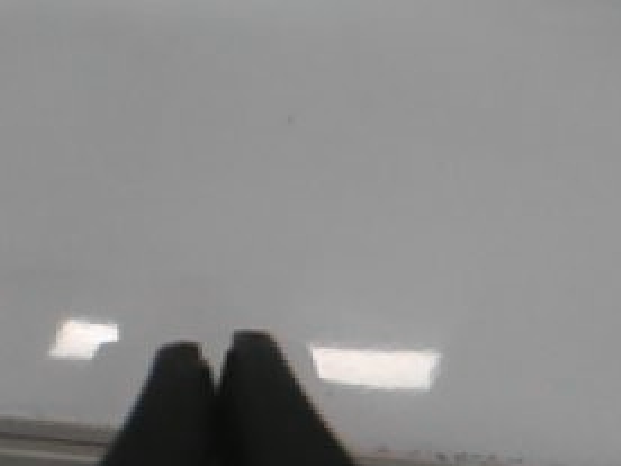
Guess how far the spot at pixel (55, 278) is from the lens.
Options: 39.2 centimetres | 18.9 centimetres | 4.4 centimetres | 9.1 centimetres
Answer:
18.9 centimetres
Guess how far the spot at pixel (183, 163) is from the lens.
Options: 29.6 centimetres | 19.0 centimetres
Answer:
19.0 centimetres
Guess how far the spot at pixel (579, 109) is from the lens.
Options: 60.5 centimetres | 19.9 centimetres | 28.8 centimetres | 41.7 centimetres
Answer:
19.9 centimetres
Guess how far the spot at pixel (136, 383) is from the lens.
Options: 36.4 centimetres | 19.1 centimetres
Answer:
19.1 centimetres
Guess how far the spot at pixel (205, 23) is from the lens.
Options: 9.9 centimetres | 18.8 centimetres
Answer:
18.8 centimetres
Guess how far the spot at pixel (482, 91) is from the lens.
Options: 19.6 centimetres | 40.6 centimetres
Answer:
19.6 centimetres
